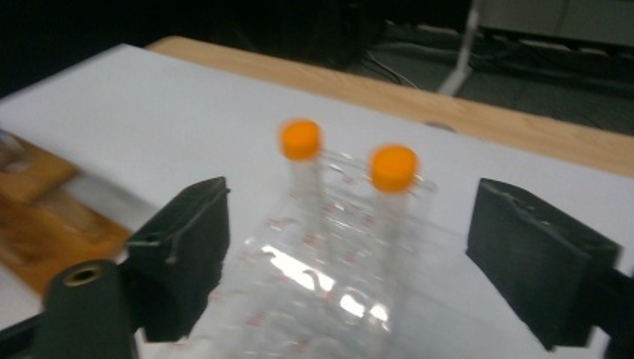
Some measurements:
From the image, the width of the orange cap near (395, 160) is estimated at 19 mm.
